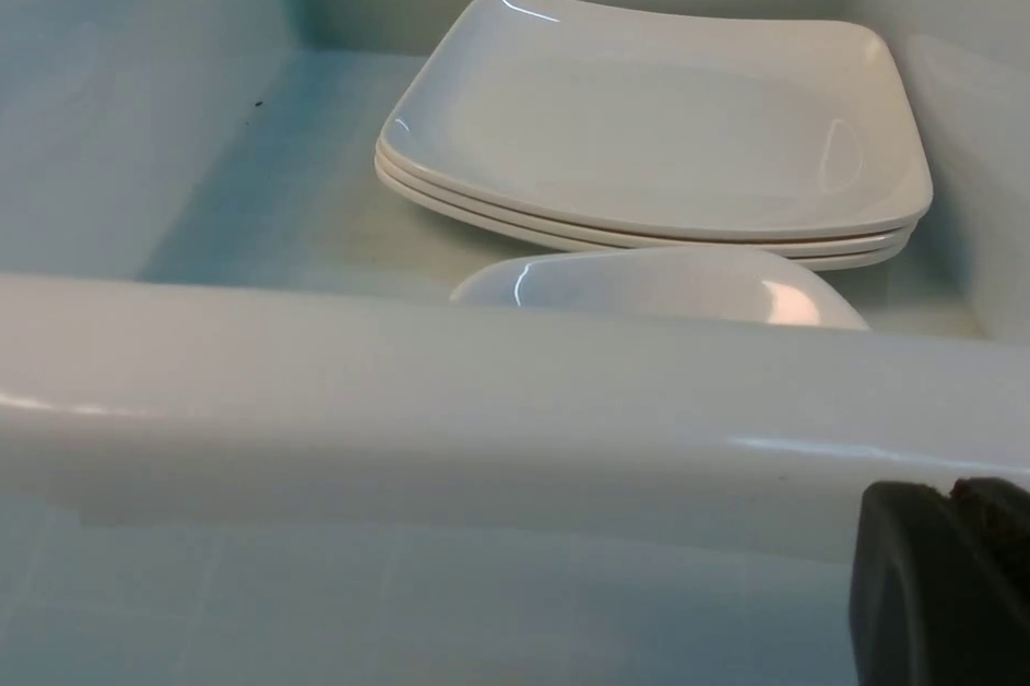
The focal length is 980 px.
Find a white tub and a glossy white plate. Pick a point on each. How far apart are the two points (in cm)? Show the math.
White tub: pixel (234, 480), depth ≈ 13.0 cm
Glossy white plate: pixel (613, 119), depth ≈ 47.0 cm
Offset in the image plane ≈ 13.1 cm
Depth offset = 47.0 - 13.0 = 34.0 cm
Straight-line distance = √(offset in the image plane² + depth offset²) = √(13.1² + 34.0²) = 36.4 cm
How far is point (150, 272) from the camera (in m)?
0.396
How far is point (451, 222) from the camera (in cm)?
43.0
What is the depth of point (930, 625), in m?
0.087
